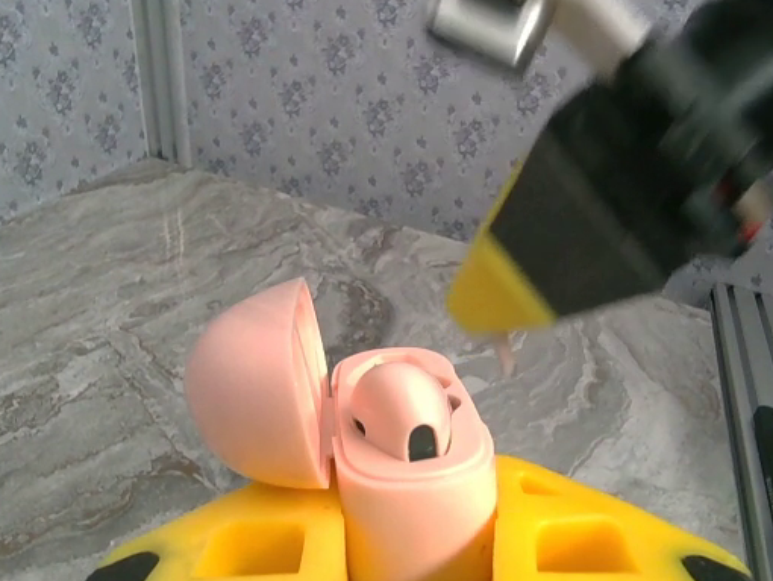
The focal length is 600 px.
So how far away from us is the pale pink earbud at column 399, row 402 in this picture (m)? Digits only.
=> 0.075
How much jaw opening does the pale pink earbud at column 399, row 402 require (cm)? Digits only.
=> 1.3
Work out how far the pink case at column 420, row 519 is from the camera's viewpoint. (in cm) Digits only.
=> 7.0
